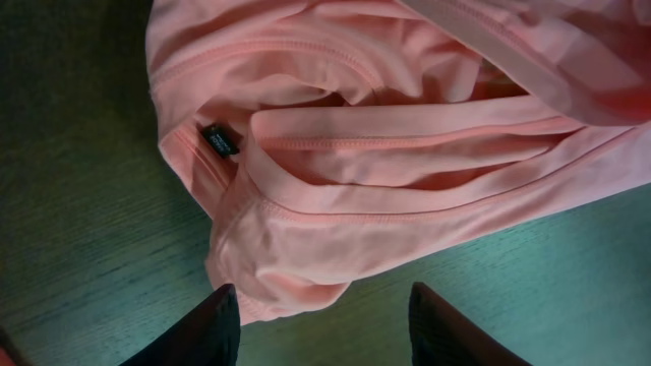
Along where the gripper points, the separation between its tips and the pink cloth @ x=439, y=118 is 9.5 centimetres.
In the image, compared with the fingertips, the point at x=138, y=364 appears lower.
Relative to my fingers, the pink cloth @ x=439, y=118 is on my right.
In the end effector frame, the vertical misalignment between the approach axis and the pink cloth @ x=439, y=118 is 2.8 centimetres up.
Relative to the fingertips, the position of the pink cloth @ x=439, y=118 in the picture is higher.
